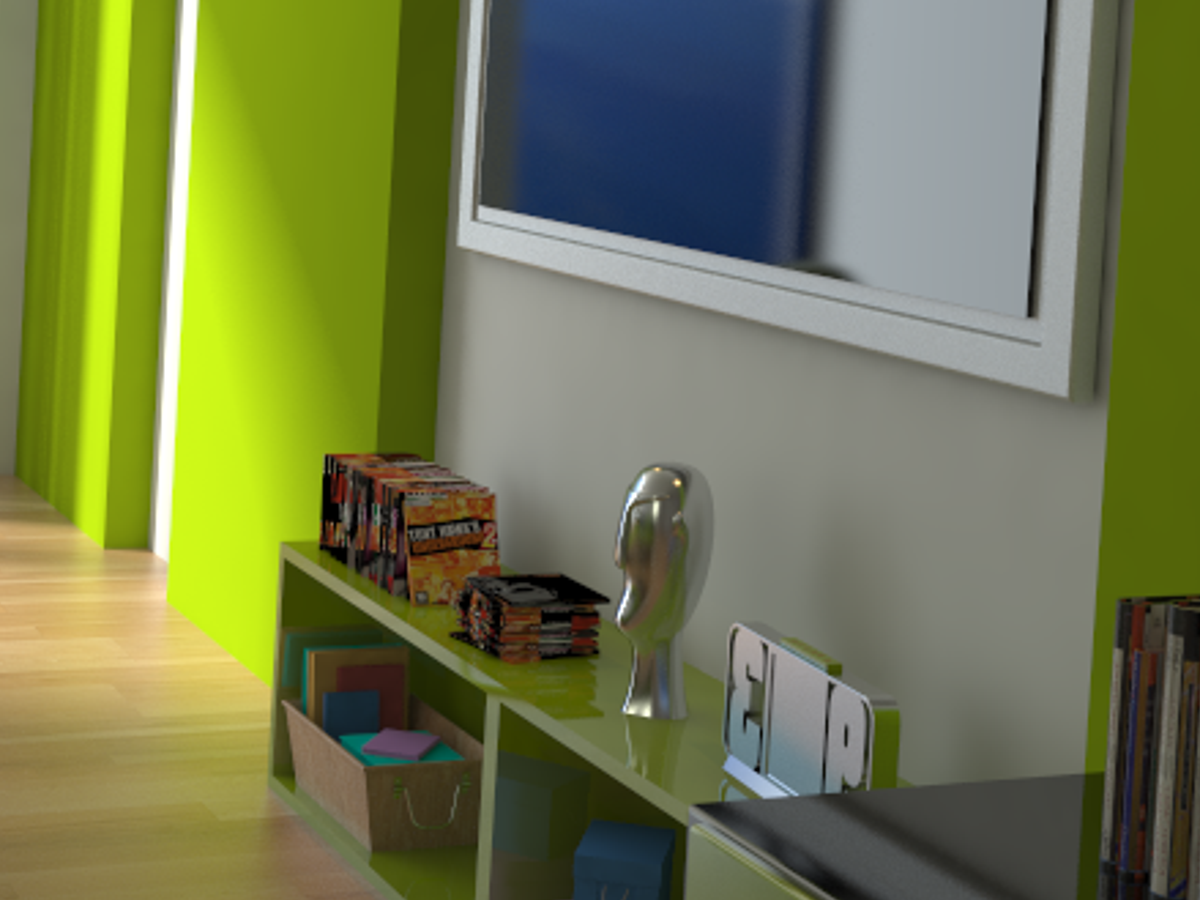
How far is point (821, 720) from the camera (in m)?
2.50
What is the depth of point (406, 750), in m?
3.49
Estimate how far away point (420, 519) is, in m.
3.47
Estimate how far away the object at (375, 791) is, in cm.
356.7
